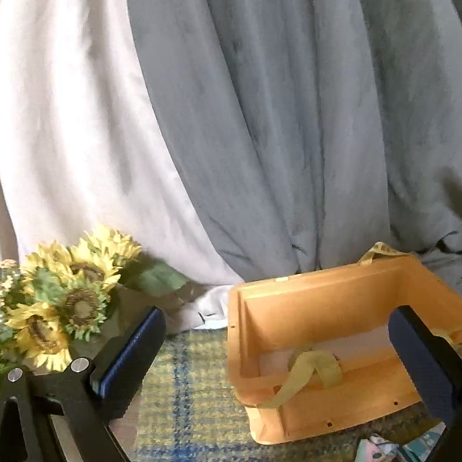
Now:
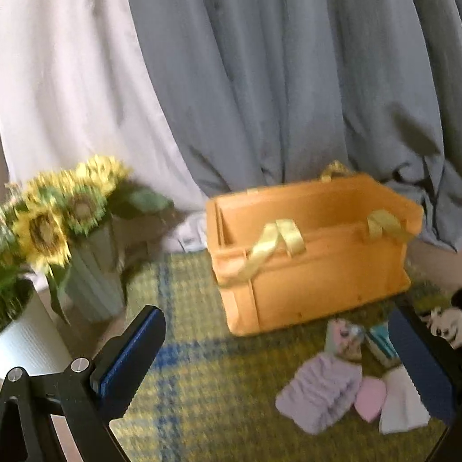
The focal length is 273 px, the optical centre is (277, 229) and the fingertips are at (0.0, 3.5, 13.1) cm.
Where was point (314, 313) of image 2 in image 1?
[346, 423]
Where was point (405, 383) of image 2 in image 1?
out of view
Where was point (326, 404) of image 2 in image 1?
out of view
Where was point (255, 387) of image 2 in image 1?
out of view
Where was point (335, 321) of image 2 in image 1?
[367, 440]
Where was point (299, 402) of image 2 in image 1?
out of view
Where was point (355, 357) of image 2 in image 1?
out of view
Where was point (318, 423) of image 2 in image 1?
out of view
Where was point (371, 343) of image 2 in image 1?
[403, 459]
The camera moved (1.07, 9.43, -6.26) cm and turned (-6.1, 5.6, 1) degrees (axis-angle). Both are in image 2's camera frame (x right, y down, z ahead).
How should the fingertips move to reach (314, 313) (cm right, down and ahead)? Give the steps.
In image 1: (346, 423)
Lens distortion: too large to triangulate
Depth by eye ≈ 36.8 cm
Right of the camera ≈ 5.3 cm
Down from the camera ≈ 11.8 cm
Offset = (right, down, depth) - fingertips = (5.3, 11.8, 36.8) - (0.0, 3.5, 13.1) = (5.3, 8.3, 23.7) cm
Between the fingers? no
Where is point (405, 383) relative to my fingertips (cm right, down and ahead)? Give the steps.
In image 1: out of view, so can't triangulate
Depth by eye ≈ 22.8 cm
Right of the camera ≈ 13.4 cm
Down from the camera ≈ 16.0 cm
Offset = (right, down, depth) - fingertips = (13.4, 16.0, 22.8) - (0.0, 3.5, 13.1) = (13.4, 12.5, 9.7) cm
Between the fingers? no
